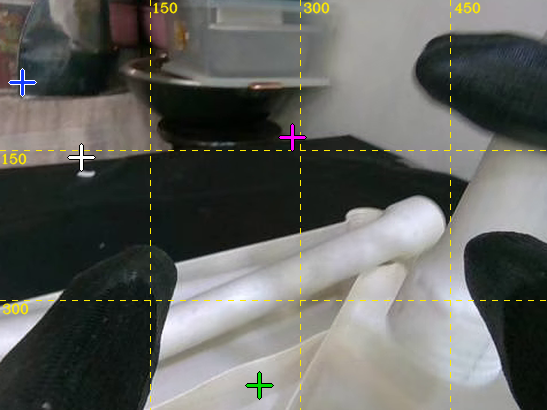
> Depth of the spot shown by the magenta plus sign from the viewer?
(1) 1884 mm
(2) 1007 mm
2
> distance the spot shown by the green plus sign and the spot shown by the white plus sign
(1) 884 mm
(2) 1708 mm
1
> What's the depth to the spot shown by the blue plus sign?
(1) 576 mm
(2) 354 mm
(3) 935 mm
3
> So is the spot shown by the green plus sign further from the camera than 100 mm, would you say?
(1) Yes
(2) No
1
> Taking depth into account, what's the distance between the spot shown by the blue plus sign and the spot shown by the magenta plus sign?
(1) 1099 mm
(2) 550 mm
2
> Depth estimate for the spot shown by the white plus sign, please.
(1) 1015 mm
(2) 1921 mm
1
